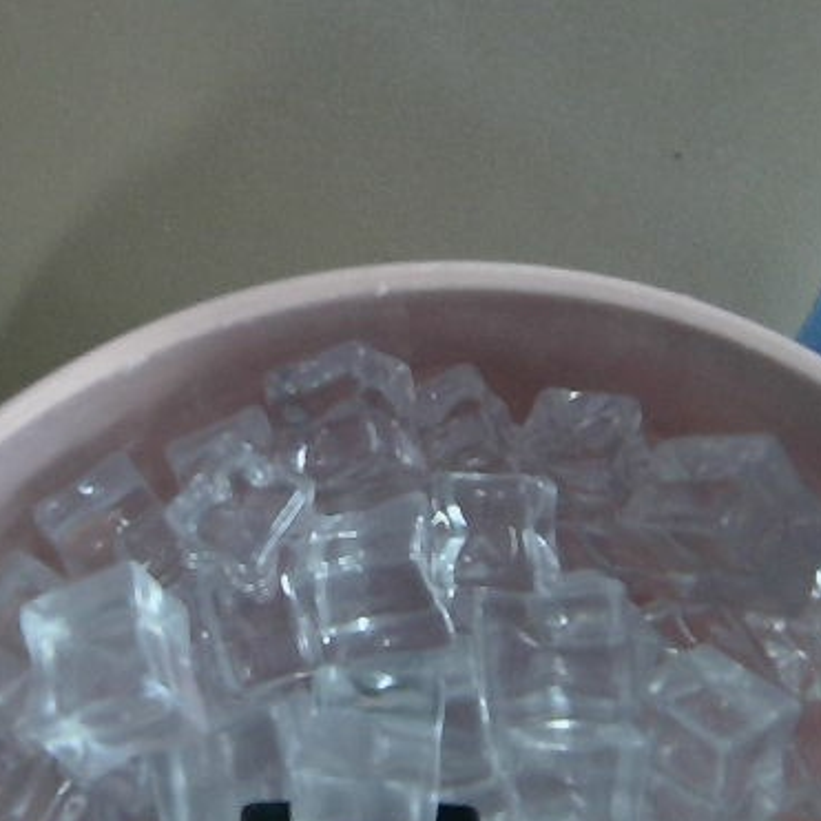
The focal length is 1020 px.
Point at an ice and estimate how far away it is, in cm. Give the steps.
Location: (113, 693)
Opposite edges: (66, 587), (135, 755)
Span in the image = √((135 − 66)² + (755 − 587)²) = 182 px
True span ≈ 2.9 cm
Depth = focal length × true span / span in the image = 1020 × 2.9 / 182 = 16.3 cm
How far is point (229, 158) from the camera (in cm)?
22.5
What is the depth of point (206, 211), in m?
0.226
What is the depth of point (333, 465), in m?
0.179
